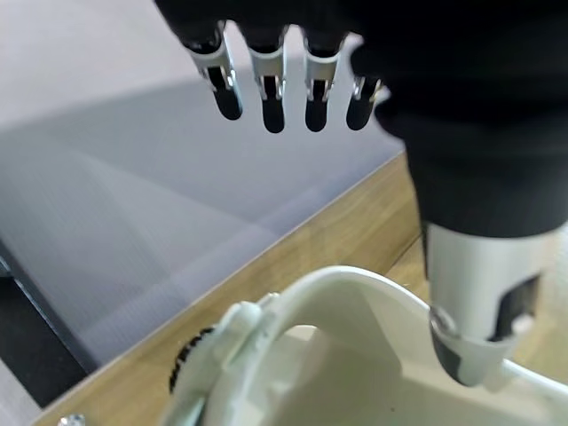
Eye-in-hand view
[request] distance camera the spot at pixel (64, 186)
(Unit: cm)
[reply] 36 cm
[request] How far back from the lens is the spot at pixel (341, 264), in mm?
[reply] 364 mm
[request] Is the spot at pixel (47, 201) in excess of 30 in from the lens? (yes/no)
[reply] no
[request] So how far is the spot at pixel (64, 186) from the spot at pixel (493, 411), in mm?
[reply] 474 mm
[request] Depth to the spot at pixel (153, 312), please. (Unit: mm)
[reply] 410 mm
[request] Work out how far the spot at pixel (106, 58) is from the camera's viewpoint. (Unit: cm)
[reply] 35 cm
